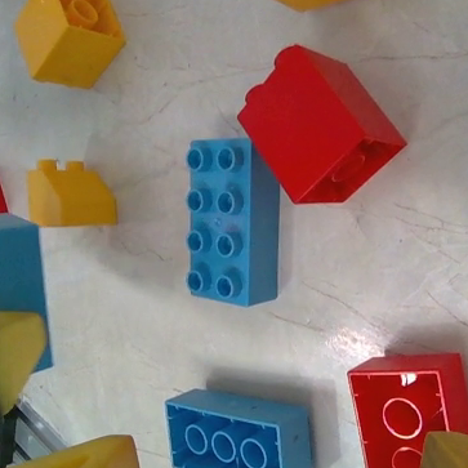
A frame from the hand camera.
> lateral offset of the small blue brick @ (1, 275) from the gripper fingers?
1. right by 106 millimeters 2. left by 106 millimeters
2.
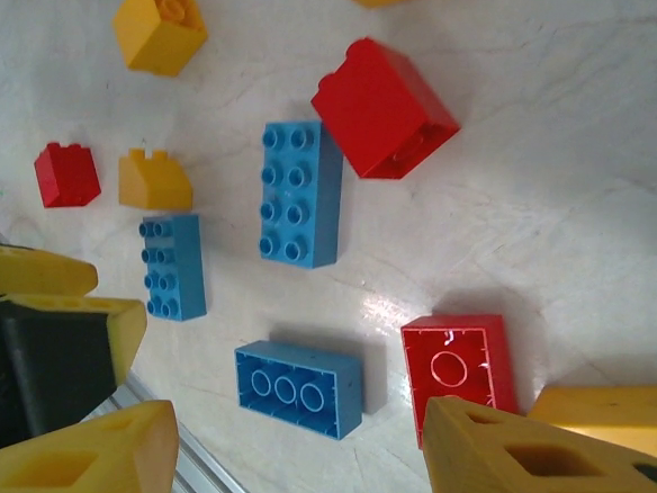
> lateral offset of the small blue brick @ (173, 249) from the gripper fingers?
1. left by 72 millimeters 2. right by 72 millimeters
1.
